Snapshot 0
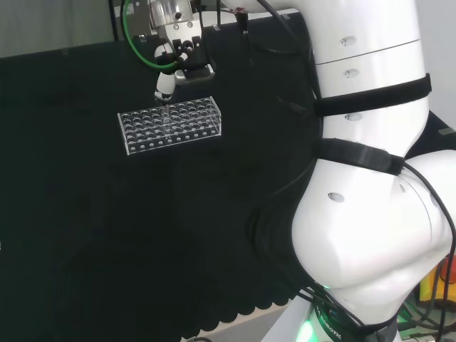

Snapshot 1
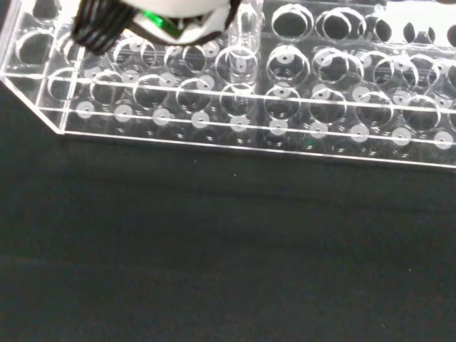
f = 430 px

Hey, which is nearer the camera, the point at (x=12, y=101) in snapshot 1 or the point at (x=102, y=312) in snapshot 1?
The point at (x=102, y=312) in snapshot 1 is in front.

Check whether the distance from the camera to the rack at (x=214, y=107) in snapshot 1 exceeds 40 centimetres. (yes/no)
No

